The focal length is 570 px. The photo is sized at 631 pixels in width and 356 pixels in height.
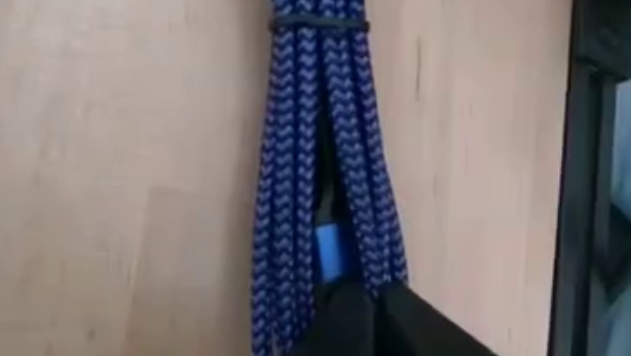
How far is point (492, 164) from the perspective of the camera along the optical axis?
122 mm

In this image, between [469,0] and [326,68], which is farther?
[469,0]

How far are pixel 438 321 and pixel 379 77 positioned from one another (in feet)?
0.162

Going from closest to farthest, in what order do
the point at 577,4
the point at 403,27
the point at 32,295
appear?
the point at 32,295
the point at 403,27
the point at 577,4

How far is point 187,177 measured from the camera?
9.2 cm

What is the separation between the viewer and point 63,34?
8.6cm

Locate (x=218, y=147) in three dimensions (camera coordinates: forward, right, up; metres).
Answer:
(0.095, -0.016, 0.005)

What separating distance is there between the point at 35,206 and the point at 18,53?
0.022 meters

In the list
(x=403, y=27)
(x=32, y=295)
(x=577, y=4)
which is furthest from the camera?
(x=577, y=4)

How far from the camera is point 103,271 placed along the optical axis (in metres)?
0.085

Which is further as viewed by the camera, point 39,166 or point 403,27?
point 403,27

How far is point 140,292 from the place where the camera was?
8.7 cm

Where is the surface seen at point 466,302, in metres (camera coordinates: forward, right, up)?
(0.116, 0.032, -0.026)

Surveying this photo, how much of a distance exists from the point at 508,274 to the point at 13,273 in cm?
9.5

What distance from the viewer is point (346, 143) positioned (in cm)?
10.0

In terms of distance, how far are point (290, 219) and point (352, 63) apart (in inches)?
1.20

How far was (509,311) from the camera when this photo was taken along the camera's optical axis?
12.2cm

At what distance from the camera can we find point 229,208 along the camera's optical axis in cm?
9.5

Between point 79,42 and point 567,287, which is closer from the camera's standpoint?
point 79,42

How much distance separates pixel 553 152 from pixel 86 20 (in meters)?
0.102

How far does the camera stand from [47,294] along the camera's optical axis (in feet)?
0.268

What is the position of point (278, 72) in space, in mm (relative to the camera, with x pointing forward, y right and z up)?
(98, -6, 18)

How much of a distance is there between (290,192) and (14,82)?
0.145 ft
